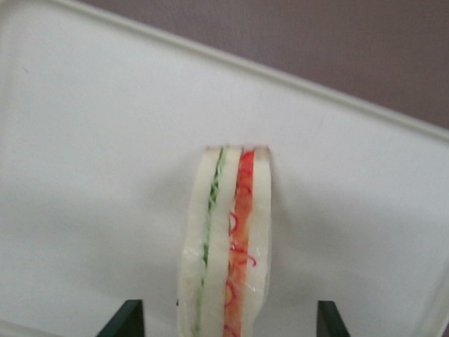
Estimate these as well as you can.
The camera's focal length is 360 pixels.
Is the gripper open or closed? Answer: Open
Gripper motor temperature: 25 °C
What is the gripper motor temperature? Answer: The gripper motor temperature is 25 °C.
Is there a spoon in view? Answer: No, there isn't.
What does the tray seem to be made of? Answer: Plastic
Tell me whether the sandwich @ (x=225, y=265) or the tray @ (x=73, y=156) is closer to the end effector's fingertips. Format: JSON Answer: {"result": "sandwich"}
